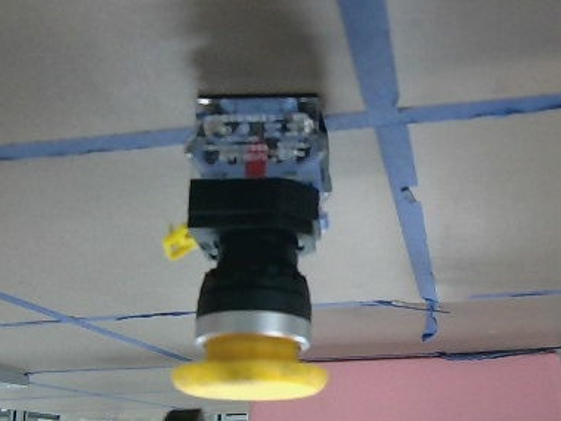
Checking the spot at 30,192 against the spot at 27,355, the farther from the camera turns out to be the spot at 27,355.
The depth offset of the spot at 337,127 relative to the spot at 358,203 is -59 millimeters.
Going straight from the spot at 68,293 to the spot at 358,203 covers 209 millimeters.
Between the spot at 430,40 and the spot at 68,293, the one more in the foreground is the spot at 430,40.
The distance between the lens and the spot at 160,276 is 367 millimeters.
